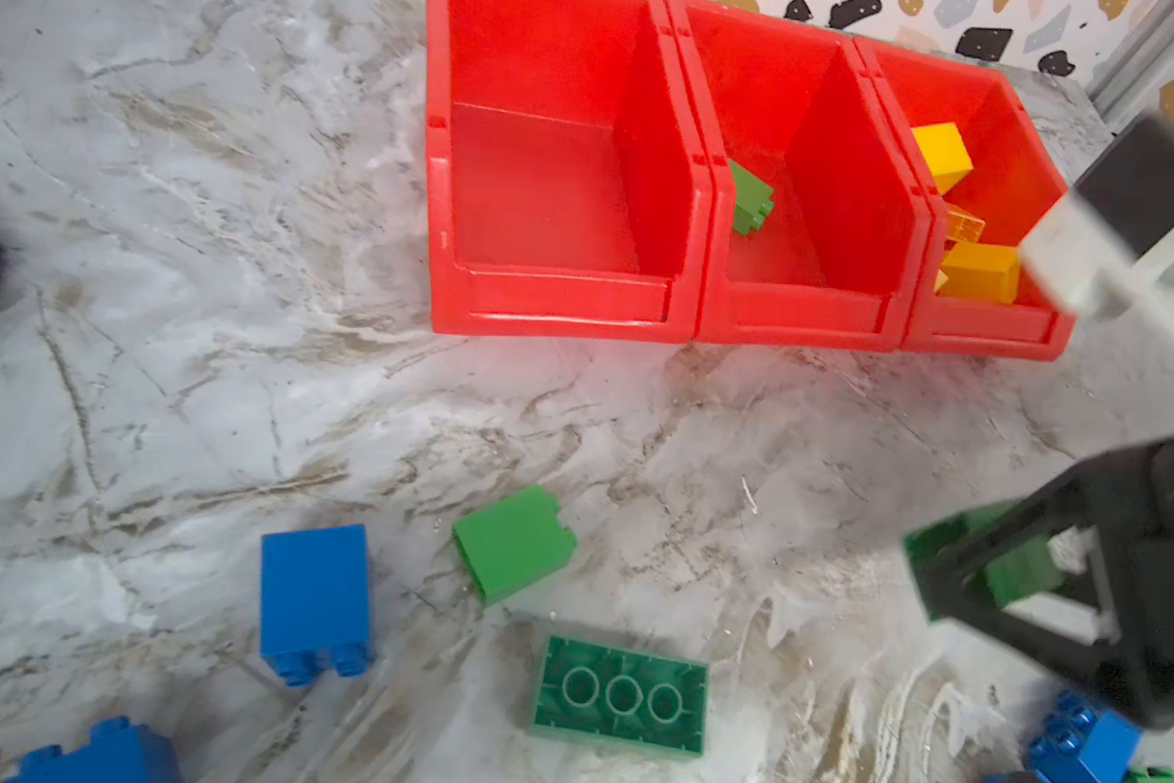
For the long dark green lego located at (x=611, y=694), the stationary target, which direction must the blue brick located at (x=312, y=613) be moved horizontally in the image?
right
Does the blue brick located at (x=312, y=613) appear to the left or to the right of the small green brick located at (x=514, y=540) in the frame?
left
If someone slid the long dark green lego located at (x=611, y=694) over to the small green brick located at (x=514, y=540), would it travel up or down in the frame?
up
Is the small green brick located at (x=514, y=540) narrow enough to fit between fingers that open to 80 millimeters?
yes
